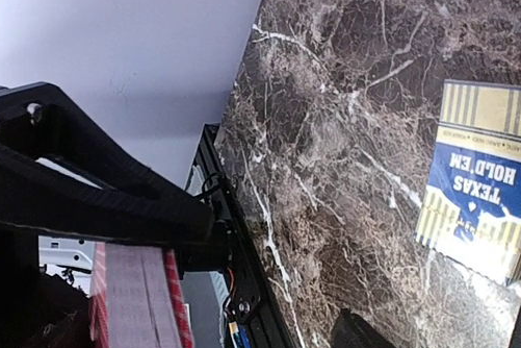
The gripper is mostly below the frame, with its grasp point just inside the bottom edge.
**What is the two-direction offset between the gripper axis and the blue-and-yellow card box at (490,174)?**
right by 131 mm, up by 22 mm

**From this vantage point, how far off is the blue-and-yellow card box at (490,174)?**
132 mm

